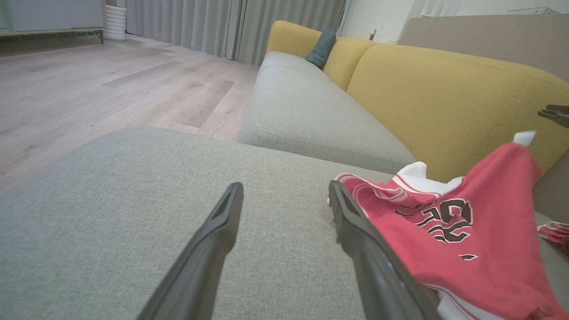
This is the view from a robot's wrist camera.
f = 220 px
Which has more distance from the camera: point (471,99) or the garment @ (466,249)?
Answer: Point (471,99), I'd say.
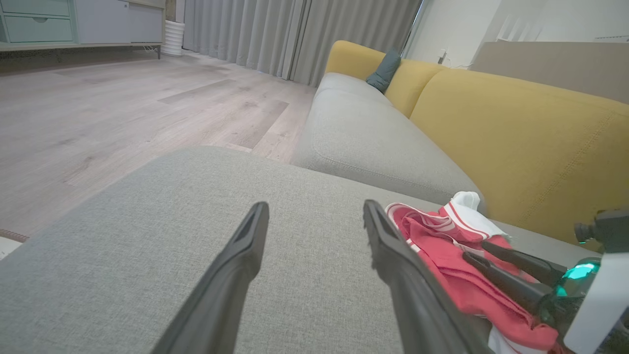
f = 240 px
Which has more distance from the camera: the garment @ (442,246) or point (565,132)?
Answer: Point (565,132), I'd say.
